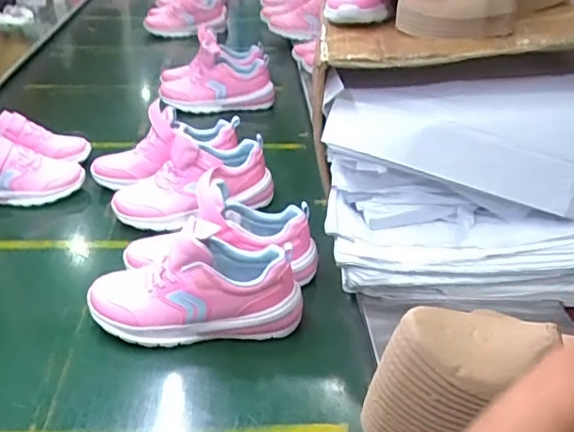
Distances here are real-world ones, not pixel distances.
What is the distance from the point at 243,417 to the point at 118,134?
979 millimetres

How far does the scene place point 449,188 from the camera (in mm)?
740

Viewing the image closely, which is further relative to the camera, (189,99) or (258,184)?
(189,99)

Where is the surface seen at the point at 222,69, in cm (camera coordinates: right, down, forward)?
(-13.5, -30.9, 115.5)

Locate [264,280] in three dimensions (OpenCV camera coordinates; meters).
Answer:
(-0.028, 0.079, 0.673)

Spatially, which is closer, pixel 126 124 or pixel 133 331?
pixel 133 331

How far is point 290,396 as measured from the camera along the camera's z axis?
2.092 ft

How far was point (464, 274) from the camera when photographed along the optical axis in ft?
2.357

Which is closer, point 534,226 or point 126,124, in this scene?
point 534,226

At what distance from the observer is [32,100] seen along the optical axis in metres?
1.370

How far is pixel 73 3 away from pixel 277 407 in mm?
1737

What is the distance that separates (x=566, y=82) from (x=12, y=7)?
60.24 inches

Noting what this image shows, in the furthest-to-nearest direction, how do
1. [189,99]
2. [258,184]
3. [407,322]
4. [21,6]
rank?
1. [21,6]
2. [189,99]
3. [258,184]
4. [407,322]

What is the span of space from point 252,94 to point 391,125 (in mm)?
540

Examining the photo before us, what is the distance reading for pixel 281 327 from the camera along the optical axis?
0.704 meters

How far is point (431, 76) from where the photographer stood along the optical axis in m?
0.707

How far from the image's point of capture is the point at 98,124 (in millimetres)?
1399

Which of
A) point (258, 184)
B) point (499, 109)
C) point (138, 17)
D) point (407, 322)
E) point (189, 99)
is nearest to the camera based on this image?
point (407, 322)

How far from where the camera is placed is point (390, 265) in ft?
2.334

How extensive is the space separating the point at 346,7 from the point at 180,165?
0.343 meters

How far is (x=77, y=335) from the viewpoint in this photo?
0.694m

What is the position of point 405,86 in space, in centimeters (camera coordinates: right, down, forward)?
(15.6, -16.9, 72.0)

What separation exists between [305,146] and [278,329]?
21.16 inches
